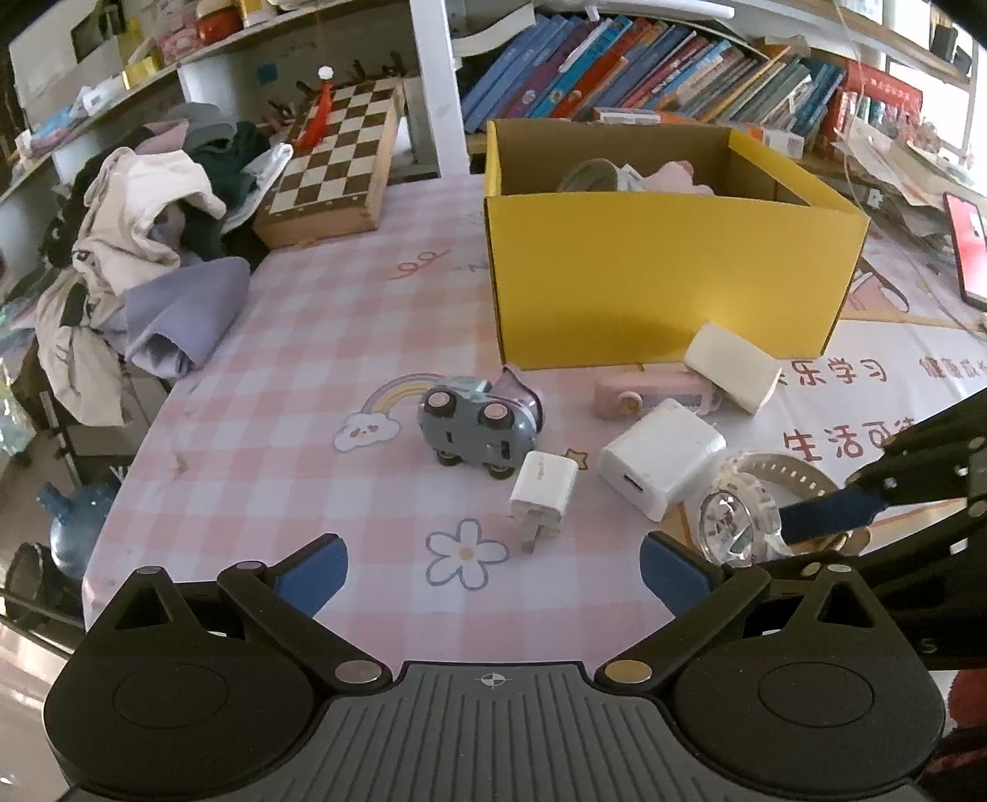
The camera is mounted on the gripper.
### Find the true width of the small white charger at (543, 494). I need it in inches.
1.0 in

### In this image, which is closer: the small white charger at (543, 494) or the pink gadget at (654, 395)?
The nearer one is the small white charger.

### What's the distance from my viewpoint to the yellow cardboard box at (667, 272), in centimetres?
Estimated at 23.2 cm.

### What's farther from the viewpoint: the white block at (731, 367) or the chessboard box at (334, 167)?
The chessboard box is the more distant one.

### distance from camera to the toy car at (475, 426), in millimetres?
218 mm.

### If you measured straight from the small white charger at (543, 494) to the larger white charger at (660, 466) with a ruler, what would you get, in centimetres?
It's about 5.7 cm.

